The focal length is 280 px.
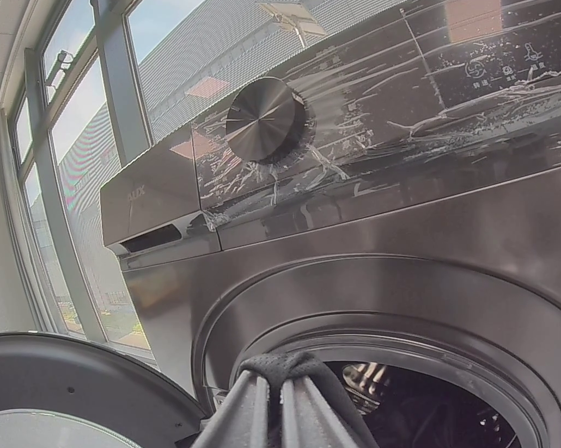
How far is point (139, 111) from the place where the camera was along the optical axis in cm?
125.4

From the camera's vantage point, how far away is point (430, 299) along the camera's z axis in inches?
6.82

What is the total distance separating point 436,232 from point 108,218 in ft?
1.205

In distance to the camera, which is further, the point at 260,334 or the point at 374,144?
the point at 260,334

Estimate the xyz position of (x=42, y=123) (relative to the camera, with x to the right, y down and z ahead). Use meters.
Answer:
(-2.241, -0.950, 2.049)

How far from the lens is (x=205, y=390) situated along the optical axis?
1.079 feet

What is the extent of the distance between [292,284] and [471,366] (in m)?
0.148

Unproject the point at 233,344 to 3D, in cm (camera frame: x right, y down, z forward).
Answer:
(-4.8, 12.7, 27.9)

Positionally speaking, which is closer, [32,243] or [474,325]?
[474,325]

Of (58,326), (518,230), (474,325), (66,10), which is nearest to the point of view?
(518,230)

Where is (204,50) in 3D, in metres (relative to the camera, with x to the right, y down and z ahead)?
(-0.314, -0.732, 1.042)

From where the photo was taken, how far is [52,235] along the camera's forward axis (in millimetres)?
2014

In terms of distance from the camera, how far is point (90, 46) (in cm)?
139.0

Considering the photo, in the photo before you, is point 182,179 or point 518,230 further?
point 182,179

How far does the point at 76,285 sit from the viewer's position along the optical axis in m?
2.081

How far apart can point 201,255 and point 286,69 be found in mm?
177

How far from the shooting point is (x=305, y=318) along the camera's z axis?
22.9cm

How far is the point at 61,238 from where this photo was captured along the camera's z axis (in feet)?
6.765

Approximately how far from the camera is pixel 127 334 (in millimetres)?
1860

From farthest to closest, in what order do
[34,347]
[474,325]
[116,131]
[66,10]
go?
[66,10], [116,131], [34,347], [474,325]

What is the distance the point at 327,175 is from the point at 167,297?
9.33 inches

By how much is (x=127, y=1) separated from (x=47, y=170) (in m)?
1.714

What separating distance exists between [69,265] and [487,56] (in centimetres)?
278.7
